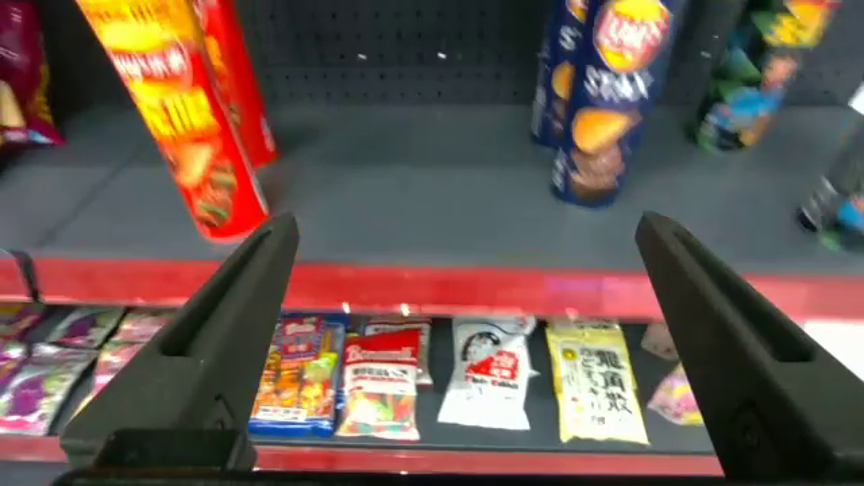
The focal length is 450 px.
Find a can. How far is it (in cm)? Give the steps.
Location: (625, 54)
Edge pixels: (573, 89), (649, 106)
Size in pixels = √((649 − 573)² + (106 − 89)²) = 78 px
Real size ≈ 5.4 cm
Depth = focal length × real size / size in pixels = 450 × 5.4 / 78 = 31.2 cm
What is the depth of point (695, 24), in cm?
50.4
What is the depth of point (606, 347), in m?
0.76
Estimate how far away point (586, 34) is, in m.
0.30
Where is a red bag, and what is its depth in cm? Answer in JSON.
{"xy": [29, 127], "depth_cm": 51.9}
